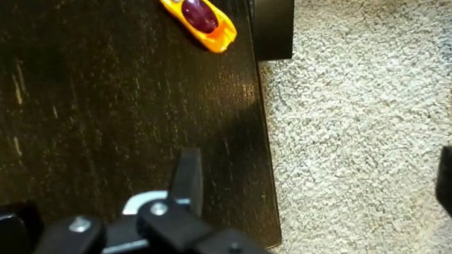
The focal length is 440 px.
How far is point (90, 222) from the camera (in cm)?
10.9
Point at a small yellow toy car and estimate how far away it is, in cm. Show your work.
Location: (209, 25)
Edges: (184, 25), (207, 1)
Size in the image = sqrt((207 - 184)^2 + (25 - 1)^2) = 33 px
Actual size: about 2.8 cm
Distance = focal length * actual size / size in the image = 440 * 2.8 / 33 = 37.3 cm
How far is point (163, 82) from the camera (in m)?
0.38
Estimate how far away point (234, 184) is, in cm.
40.9
